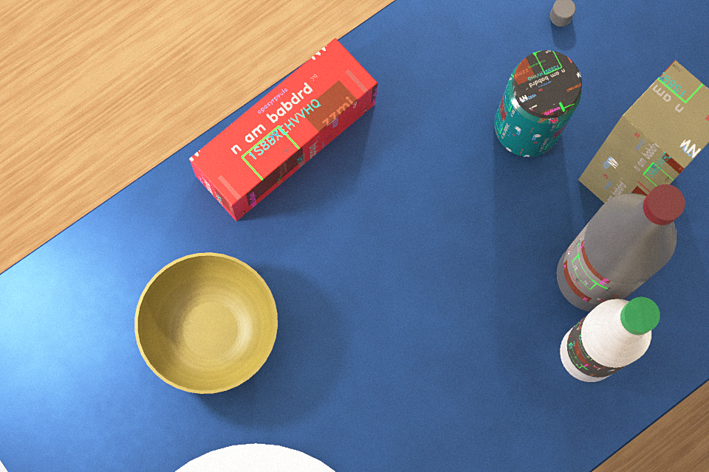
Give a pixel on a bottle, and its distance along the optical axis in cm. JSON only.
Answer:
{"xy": [609, 338], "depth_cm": 117.0}

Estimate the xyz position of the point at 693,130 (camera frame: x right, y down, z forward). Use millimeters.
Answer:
(300, -94, 1168)

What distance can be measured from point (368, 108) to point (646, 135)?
0.33 meters

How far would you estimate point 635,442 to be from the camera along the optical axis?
76.56 inches

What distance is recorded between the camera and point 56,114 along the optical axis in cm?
204.2

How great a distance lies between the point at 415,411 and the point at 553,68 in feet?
1.20

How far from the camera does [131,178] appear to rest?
2021 millimetres

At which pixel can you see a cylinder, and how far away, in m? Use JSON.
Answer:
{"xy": [562, 12], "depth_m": 1.394}

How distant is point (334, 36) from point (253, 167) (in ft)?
2.67

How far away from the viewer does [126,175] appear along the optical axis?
2022mm

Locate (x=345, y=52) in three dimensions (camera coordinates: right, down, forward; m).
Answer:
(-0.009, -0.185, 1.335)

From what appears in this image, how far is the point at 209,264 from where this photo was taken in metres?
1.32

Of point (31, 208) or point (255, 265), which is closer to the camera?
point (255, 265)

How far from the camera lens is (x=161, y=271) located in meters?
1.30

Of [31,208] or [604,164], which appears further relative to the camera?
[31,208]

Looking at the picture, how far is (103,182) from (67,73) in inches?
7.35

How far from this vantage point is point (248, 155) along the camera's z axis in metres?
1.31

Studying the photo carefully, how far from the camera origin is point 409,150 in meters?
1.38
